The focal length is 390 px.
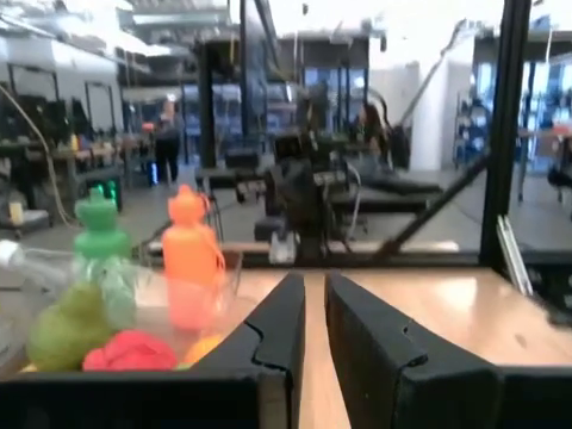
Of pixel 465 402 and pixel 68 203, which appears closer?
pixel 465 402

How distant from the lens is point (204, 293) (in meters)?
0.48

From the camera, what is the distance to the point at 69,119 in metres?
4.71

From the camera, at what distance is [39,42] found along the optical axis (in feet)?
15.57

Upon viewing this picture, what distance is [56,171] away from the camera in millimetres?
4452

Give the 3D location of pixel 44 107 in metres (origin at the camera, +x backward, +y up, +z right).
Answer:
(-4.512, 1.270, -2.877)

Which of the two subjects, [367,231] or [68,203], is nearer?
[367,231]

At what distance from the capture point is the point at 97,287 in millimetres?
381

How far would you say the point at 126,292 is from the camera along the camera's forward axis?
474mm

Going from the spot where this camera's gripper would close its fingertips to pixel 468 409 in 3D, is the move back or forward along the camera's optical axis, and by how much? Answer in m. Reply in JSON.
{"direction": "back", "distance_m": 0.068}

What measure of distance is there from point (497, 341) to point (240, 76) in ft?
3.29

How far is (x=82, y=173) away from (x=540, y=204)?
5.61 m

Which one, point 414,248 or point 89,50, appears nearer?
point 414,248

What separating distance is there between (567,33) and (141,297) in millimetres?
5679

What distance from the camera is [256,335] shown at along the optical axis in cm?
6.8

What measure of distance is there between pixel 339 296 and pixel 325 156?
0.55 meters

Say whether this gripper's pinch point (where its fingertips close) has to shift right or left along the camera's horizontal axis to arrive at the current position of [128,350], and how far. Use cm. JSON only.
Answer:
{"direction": "left", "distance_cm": 14.4}

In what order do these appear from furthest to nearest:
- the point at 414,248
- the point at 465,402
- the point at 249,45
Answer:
the point at 249,45 → the point at 414,248 → the point at 465,402

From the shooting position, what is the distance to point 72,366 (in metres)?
0.35

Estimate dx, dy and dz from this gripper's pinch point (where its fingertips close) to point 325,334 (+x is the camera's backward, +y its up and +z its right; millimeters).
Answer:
(-442, -151, 49)

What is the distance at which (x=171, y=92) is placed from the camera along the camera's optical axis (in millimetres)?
5298

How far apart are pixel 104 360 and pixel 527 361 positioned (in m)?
0.49

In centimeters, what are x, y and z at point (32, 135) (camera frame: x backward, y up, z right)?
(-433.1, 90.7, -290.2)

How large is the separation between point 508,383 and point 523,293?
0.76 meters

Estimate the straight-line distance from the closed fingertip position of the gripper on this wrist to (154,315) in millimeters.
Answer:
410

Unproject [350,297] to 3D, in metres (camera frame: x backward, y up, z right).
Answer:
(-0.088, -0.019, 0.015)

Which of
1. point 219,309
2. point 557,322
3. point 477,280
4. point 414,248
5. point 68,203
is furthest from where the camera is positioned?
point 68,203
